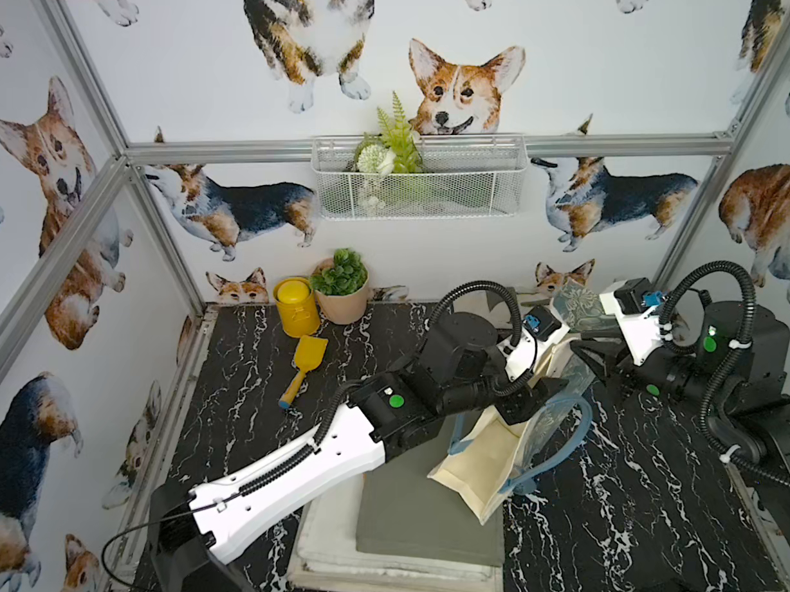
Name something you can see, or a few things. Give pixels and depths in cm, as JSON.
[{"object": "cream canvas bag with print", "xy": [422, 589], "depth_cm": 79.0}, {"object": "artificial green fern plant", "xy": [388, 162], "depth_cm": 83.1}, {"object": "pink pot green plant", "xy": [340, 283], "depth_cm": 108.8}, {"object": "white wire mesh basket", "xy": [466, 176], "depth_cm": 86.0}, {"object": "yellow toy bucket", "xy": [300, 319], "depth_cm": 111.1}]
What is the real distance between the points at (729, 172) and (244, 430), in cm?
113.4
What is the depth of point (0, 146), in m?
0.67
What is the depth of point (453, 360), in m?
0.48
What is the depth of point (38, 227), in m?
0.73
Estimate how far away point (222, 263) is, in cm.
117.3
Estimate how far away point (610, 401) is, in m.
1.04
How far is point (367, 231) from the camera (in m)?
1.12
